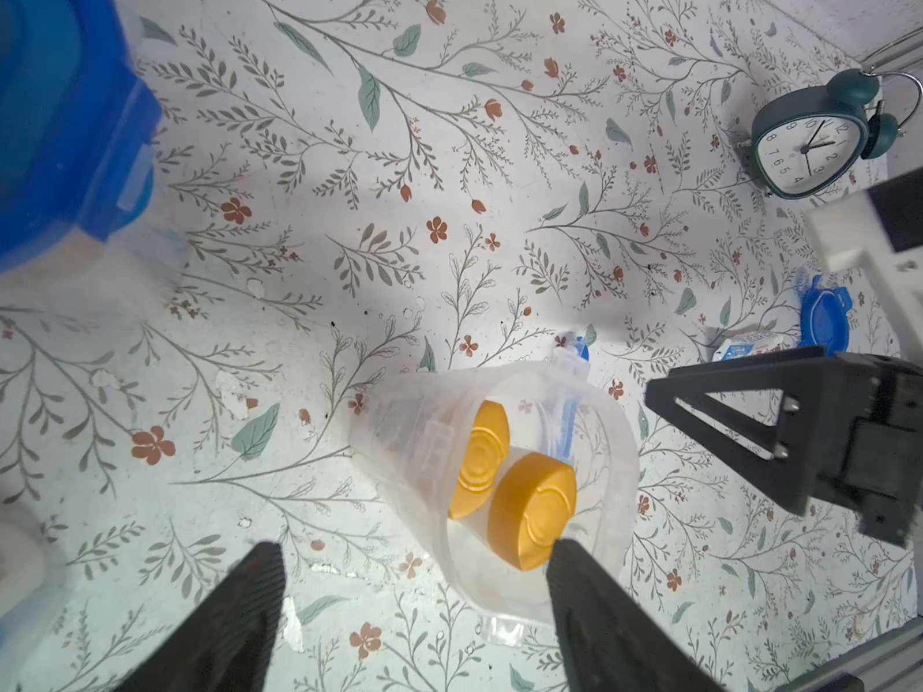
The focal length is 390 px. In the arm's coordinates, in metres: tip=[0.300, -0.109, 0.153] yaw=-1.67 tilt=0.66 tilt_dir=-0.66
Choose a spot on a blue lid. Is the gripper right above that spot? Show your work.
Blue lid: pixel (27, 109)
Spot straight below the gripper: (332, 454)
Offset right in the image ≈ -0.083 m
Offset up in the image ≈ 0.092 m
Image right, in the arm's axes = (cos(yaw), sin(yaw)) = (cos(-1.67), sin(-1.67)) = (-0.099, -0.995)
Image up, in the arm's axes = (-sin(yaw), cos(yaw)) = (0.995, -0.099)
Move = offset right × image right + offset up × image up = -0.083 × (-0.099, -0.995) + 0.092 × (0.995, -0.099) = (0.100, 0.073) m
New position = tip + move = (0.300, -0.109) + (0.100, 0.073) = (0.400, -0.036) m
Distance to move = √(0.100² + 0.073²) = 0.124 m
Lined up (within 0.02 m)? 0.124 ≥ 0.02, so no
